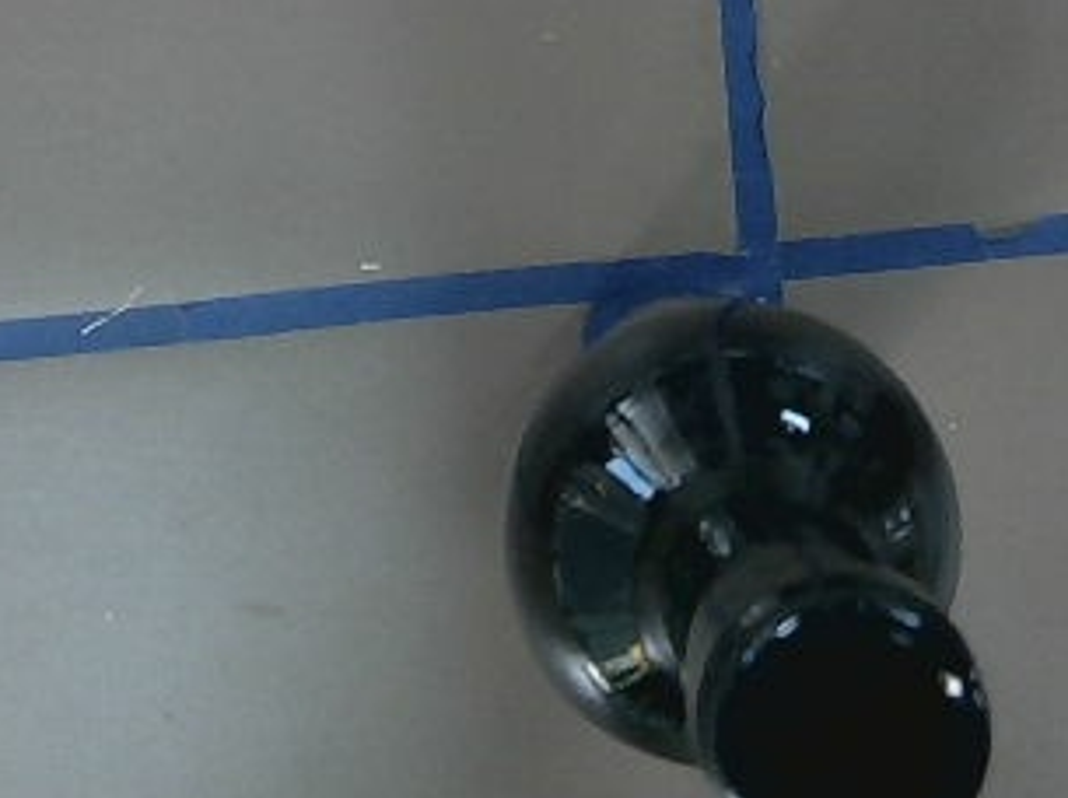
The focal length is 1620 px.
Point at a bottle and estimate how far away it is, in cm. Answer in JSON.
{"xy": [730, 498], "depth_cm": 22.0}
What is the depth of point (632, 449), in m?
0.238
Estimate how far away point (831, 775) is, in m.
0.157
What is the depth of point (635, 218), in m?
0.401
